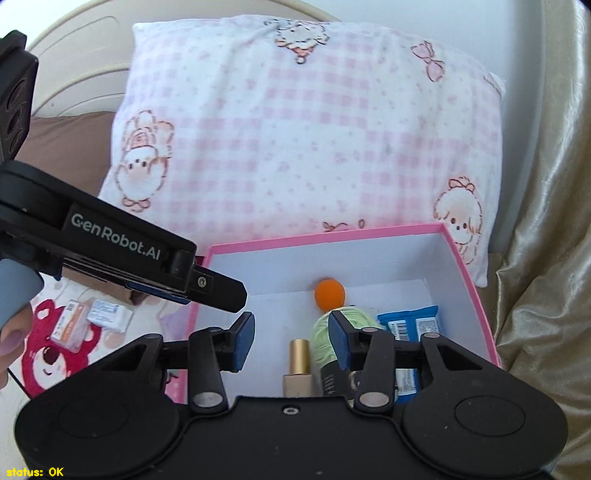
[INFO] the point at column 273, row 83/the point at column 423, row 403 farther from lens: point at column 273, row 83
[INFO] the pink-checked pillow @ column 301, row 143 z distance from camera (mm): 357
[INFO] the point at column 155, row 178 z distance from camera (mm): 344
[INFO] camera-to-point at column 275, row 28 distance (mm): 326
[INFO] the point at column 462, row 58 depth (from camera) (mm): 316
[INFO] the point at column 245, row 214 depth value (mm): 375
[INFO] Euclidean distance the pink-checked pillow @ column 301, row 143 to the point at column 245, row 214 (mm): 121
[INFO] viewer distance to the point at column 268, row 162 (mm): 366
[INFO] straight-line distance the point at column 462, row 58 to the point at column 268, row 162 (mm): 354
